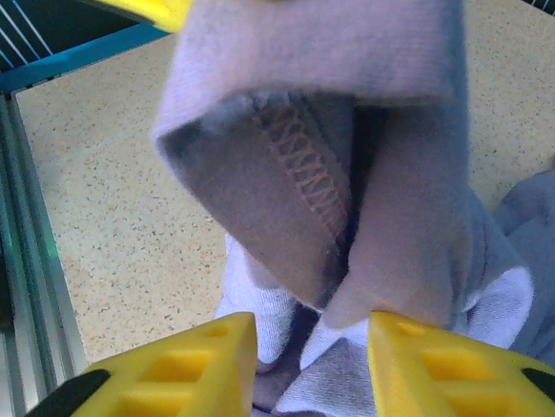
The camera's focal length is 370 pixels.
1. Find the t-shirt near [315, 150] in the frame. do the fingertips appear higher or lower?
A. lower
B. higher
A
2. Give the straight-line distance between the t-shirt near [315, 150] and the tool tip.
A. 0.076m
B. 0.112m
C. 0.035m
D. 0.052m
D
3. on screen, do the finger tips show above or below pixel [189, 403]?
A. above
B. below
A
